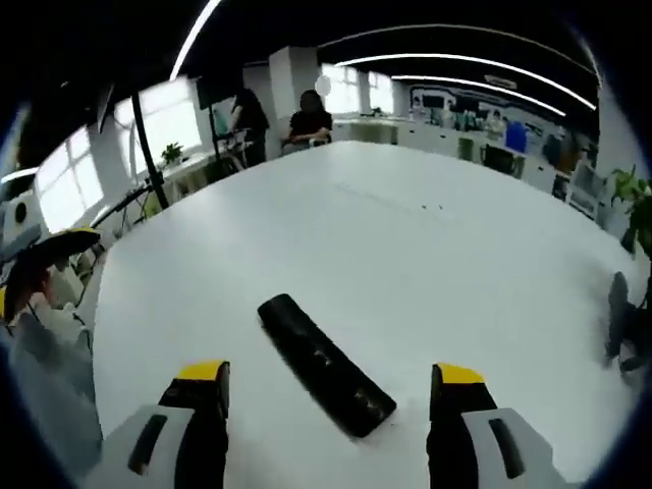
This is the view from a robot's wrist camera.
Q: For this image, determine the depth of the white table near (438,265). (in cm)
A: approx. 23.7 cm
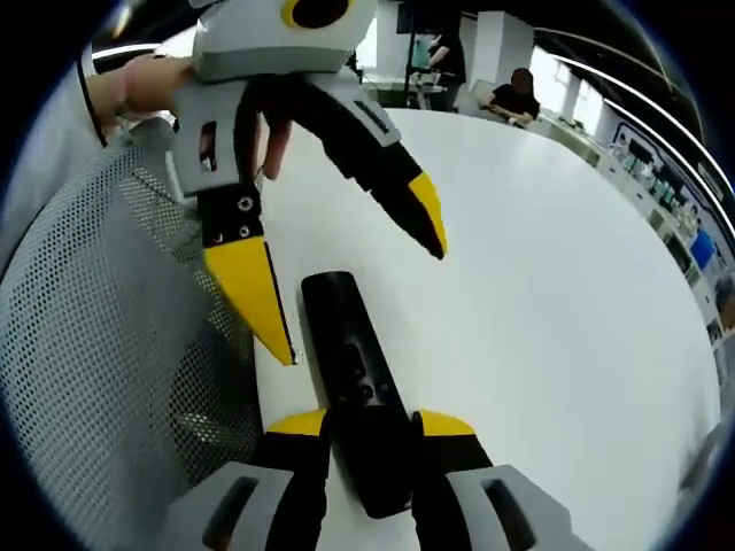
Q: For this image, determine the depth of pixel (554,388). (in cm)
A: approx. 12.8 cm
